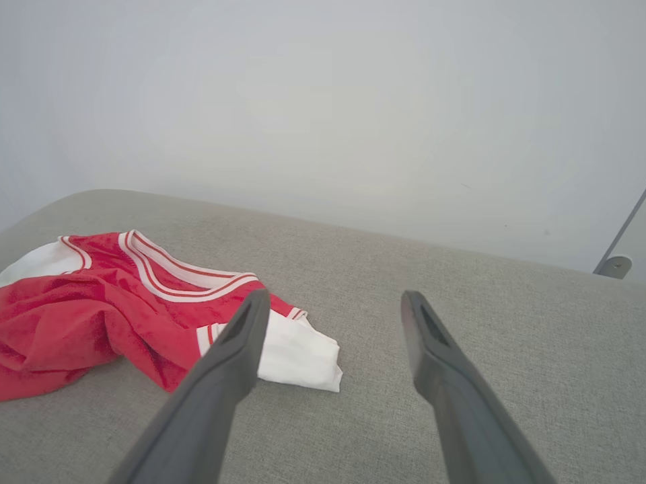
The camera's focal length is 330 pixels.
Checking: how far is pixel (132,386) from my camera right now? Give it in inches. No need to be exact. roughly 12 in
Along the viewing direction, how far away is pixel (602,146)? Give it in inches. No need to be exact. roughly 17 in
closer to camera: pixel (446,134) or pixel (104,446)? pixel (104,446)
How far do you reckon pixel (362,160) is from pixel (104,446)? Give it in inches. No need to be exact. roughly 20 in
